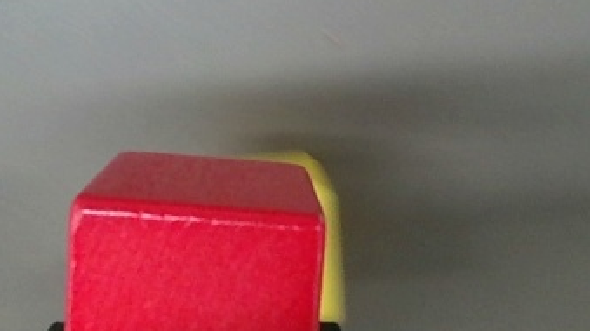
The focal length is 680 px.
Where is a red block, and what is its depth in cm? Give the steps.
Position in the image: (197, 251)
Edges: (68, 292), (318, 306)
Size in the image = sqrt((318 - 68)**2 + (306 - 292)**2) = 250 px
True size ~ 5.0 cm
Distance = focal length * true size / size in the image = 680 * 5.0 / 250 = 13.6 cm
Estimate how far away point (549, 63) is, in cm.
26.7
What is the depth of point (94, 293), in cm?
13.5
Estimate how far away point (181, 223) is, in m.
0.13
